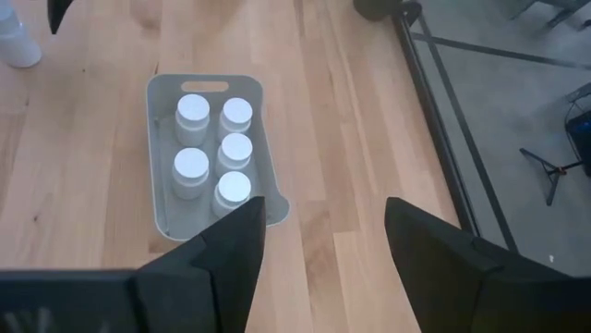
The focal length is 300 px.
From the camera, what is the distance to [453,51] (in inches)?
90.67

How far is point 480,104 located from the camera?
7.031 ft

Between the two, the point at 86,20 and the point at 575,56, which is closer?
the point at 86,20

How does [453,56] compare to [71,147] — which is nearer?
[71,147]

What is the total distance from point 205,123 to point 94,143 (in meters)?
0.140

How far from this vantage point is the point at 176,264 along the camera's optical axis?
63mm

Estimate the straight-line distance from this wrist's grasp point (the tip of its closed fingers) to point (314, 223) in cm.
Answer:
32.0

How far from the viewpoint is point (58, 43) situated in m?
0.401

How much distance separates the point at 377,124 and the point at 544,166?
220.3cm

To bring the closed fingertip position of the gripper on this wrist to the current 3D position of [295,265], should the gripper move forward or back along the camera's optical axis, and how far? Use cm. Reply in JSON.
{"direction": "forward", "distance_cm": 28.1}

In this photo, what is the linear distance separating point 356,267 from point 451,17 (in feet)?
9.153

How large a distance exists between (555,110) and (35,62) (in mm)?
3221

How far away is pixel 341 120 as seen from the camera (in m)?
0.511

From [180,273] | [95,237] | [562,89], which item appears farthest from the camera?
[562,89]

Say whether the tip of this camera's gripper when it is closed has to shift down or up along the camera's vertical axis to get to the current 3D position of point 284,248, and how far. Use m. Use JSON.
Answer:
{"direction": "down", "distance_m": 0.089}

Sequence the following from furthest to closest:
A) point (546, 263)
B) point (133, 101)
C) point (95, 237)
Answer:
point (546, 263) → point (133, 101) → point (95, 237)

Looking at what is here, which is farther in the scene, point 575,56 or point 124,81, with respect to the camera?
point 575,56

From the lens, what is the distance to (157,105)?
0.377m

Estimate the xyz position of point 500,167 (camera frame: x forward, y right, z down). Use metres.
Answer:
(1.937, 1.328, 0.009)

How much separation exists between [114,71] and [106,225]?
8.45 inches

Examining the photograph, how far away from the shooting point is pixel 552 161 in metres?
2.146

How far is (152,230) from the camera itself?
350mm

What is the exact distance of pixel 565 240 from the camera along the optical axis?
6.123ft

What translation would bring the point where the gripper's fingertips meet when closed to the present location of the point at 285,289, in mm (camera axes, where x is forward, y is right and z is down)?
(266, -24, 136)

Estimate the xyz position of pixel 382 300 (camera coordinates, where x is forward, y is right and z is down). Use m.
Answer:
(0.413, 0.120, 0.185)

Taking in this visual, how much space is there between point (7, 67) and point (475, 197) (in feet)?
6.601

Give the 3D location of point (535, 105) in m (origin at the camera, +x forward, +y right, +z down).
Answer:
(2.363, 1.904, -0.483)
